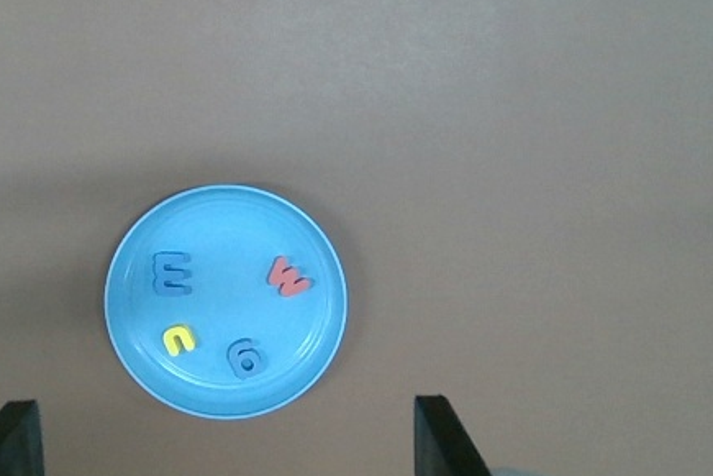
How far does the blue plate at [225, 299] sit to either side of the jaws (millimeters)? 24 left
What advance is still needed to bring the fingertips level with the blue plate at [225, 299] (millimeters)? 365
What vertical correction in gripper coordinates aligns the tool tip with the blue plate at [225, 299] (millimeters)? 88 down
